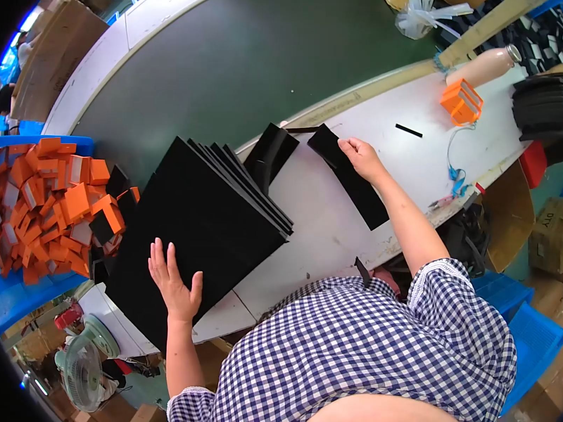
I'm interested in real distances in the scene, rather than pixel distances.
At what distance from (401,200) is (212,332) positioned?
0.672 metres

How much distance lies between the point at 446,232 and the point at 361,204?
13.15 inches

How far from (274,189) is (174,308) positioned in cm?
35.1

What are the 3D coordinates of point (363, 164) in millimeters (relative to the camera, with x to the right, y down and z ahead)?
(163, -93, 408)

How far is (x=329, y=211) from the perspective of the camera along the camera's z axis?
1.684 feet

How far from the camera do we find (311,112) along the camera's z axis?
19.07 inches

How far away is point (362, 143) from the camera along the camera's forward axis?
0.422 metres

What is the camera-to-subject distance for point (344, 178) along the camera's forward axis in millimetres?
451

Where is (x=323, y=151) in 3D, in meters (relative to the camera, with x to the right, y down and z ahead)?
(0.090, -0.129, 0.450)

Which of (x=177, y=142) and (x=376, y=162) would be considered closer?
(x=177, y=142)

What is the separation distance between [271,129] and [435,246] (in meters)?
0.421

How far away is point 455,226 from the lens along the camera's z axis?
0.506 m

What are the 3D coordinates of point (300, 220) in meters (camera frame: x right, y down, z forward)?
(0.045, 0.023, 0.525)

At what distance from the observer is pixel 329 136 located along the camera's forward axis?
0.443 metres

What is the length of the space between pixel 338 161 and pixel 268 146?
160 millimetres

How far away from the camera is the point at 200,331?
0.626 metres

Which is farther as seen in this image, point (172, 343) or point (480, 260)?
point (480, 260)

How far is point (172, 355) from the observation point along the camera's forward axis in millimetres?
320

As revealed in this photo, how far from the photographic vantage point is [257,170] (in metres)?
0.481

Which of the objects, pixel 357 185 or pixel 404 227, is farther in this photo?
pixel 357 185

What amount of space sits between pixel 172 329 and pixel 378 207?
19.72 inches
